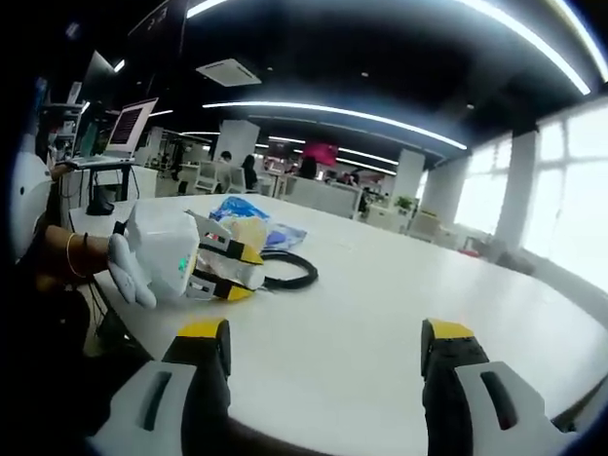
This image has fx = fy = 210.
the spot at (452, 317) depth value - 30 cm
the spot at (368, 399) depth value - 14 cm
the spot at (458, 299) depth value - 39 cm
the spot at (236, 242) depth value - 26 cm
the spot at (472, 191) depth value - 312 cm
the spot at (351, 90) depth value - 308 cm
